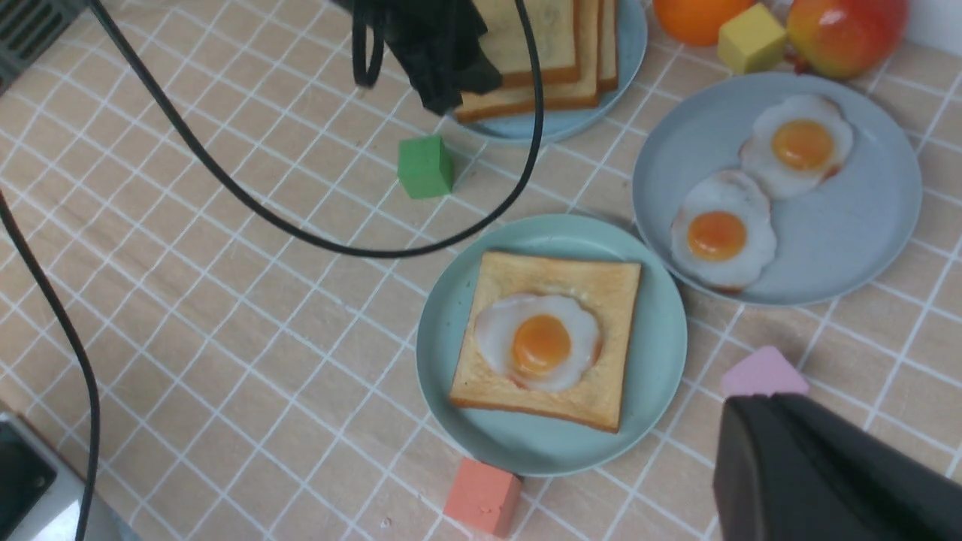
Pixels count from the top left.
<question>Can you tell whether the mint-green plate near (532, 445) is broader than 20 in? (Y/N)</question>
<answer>N.</answer>
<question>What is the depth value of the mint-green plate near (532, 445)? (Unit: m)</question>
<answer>0.454 m.</answer>
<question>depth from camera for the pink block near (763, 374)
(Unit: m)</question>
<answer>0.408 m.</answer>
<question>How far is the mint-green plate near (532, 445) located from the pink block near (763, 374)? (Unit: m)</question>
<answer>0.153 m.</answer>
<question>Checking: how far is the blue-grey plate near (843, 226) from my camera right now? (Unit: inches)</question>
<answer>18.3 in.</answer>
